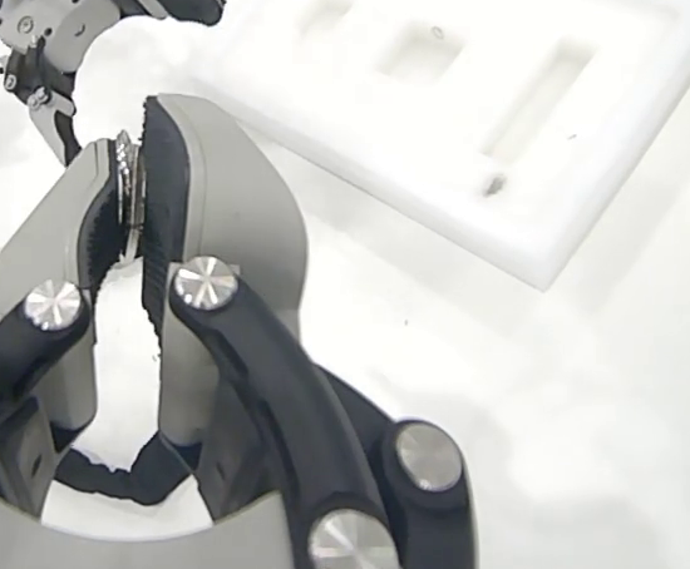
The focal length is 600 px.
The z-distance from the camera to the spot at pixel (122, 199) is 10.8 cm.
From where the picture was taken, the small metal key located at (122, 167) is about 10.8 cm away.
The spot at pixel (19, 152) sits 54.8 cm from the camera.
From where the picture was taken, the spot at pixel (304, 52) is about 46.0 cm away.
Measured from the camera, the spot at pixel (483, 529) is 36.9 cm away.
The estimated depth of the spot at pixel (556, 518) from the camera is 36.5 cm.
The spot at pixel (324, 25) and the small metal key located at (122, 167) are 40.6 cm apart.
